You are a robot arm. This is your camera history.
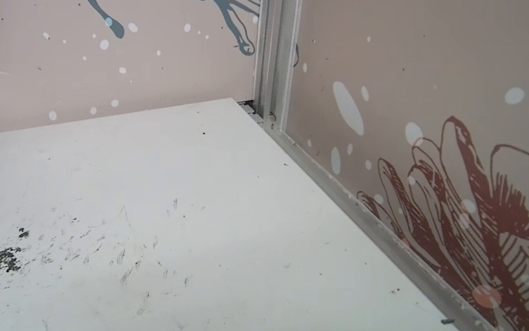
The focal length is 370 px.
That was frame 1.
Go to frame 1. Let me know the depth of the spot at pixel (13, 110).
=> About 404 mm.
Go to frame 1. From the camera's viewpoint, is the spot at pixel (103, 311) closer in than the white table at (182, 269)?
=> Yes.
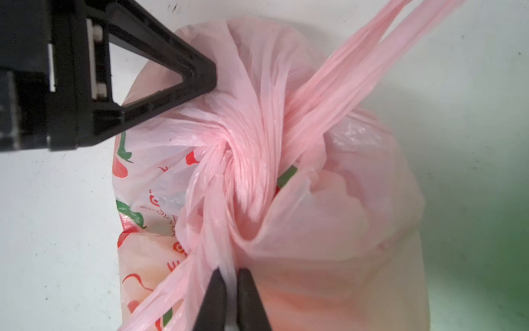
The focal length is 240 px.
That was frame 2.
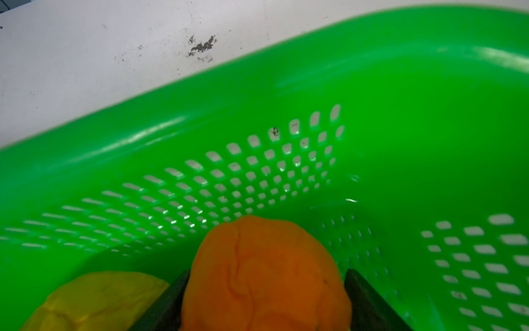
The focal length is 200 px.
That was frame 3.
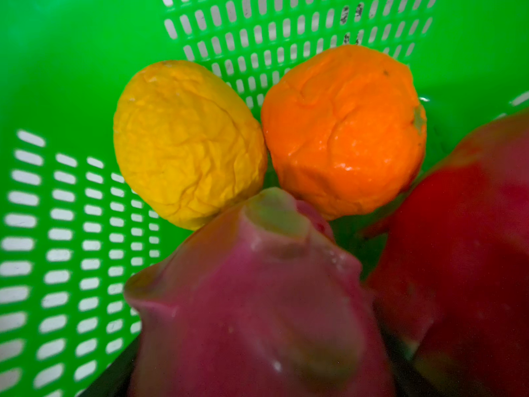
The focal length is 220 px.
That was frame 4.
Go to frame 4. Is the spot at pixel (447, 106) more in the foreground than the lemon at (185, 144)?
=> No.
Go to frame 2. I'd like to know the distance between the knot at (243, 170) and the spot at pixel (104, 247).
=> About 215 mm.
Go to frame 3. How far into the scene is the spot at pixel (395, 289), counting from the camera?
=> About 117 mm.
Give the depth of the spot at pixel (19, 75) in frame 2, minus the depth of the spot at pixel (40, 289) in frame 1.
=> -168 mm.
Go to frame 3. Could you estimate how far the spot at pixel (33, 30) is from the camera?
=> About 228 mm.
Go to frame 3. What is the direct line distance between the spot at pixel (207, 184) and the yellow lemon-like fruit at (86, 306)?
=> About 69 mm.
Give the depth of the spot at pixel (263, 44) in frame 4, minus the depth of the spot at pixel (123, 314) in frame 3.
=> 24 mm.
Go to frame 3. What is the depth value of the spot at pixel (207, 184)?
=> About 85 mm.
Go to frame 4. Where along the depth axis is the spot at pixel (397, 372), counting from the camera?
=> About 67 mm.
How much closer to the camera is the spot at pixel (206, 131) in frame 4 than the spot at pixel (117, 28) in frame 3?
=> 129 mm.
